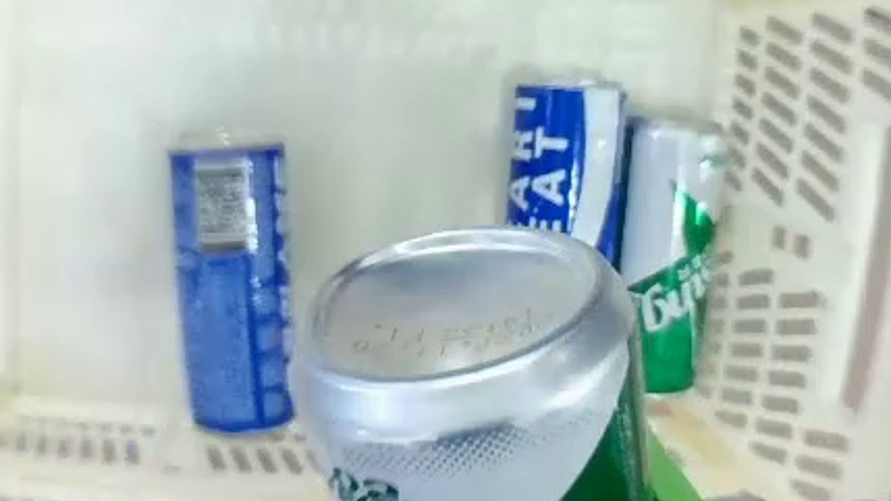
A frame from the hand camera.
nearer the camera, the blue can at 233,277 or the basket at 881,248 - the basket
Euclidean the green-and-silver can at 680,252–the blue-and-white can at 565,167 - 7cm
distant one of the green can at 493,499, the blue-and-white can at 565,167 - the blue-and-white can
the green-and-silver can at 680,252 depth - 33cm
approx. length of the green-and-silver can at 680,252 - 13cm
